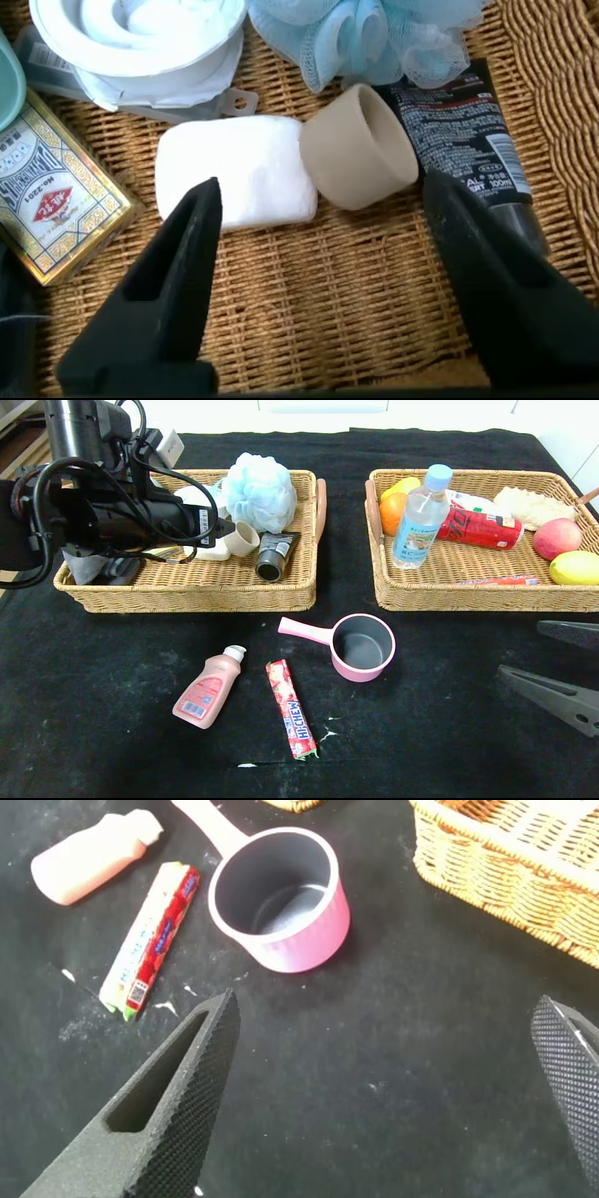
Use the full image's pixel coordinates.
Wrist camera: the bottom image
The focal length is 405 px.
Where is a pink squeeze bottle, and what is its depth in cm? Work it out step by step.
Position in the image: (92, 856)
Edge pixels: (82, 830), (112, 876)
Size in the image = sqrt((112 - 82)^2 + (876 - 830)^2) = 55 px
Physical size ≈ 4.7 cm
Depth = focal length * physical size / size in the image = 405 * 4.7 / 55 = 34.6 cm
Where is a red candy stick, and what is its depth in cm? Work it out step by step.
Position in the image: (149, 937)
Edge pixels: (116, 1009), (184, 863)
Size in the image = sqrt((184 - 116)^2 + (1009 - 863)^2) = 161 px
Physical size ≈ 13.1 cm
Depth = focal length * physical size / size in the image = 405 * 13.1 / 161 = 33.0 cm
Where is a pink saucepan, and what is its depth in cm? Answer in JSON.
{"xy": [281, 901], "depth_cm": 31.6}
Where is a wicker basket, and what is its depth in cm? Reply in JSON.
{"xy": [580, 874], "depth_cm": 19.8}
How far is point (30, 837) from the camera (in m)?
0.412
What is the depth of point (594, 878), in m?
0.196
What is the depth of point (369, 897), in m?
0.302
